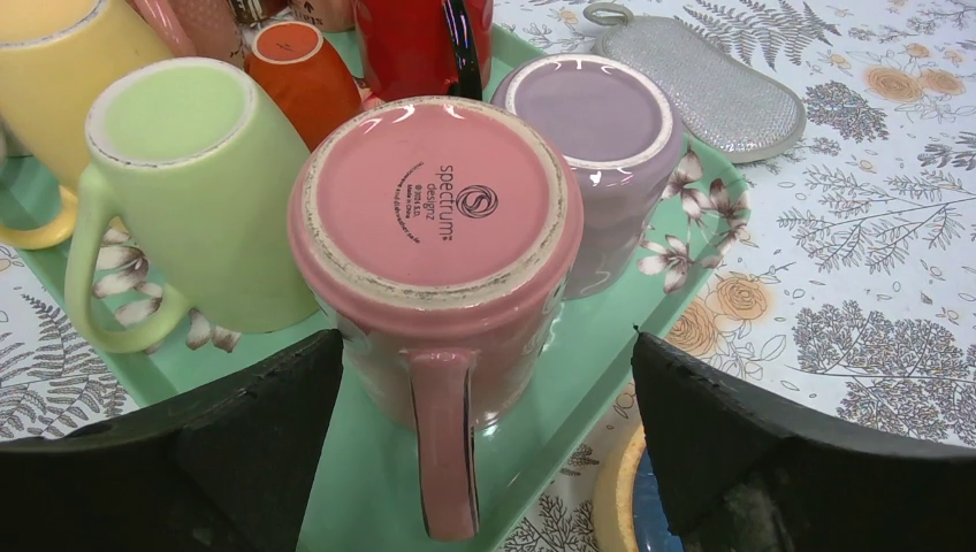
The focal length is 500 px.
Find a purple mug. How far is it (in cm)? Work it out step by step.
Position in the image: (601, 112)
Edge pixels: (564, 54), (637, 245)
Apparent size = √((637 - 564)² + (245 - 54)²) = 204 px
Real size ≈ 9.2 cm
Depth = focal length × real size / apparent size = 500 × 9.2 / 204 = 22.5 cm
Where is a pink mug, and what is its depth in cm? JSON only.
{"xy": [435, 265], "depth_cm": 11.8}
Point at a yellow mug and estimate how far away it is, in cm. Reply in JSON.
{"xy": [76, 43], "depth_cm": 19.2}
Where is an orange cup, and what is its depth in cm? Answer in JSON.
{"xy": [296, 68], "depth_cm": 26.1}
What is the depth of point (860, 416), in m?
0.24
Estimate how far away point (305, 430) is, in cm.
12.1
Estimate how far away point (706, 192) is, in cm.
29.9
